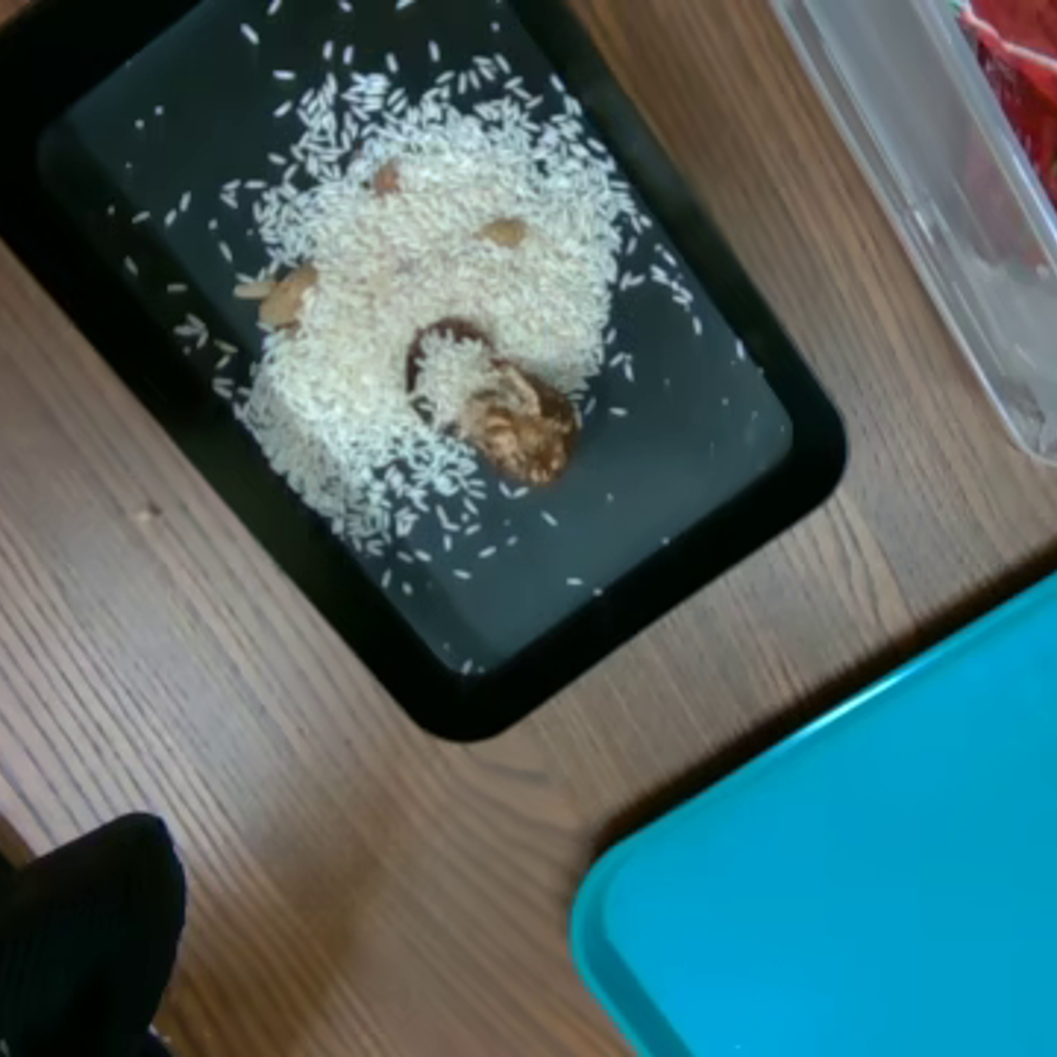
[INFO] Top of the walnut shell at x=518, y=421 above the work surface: 2.0 centimetres
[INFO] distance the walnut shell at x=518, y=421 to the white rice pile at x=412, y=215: 8.1 centimetres
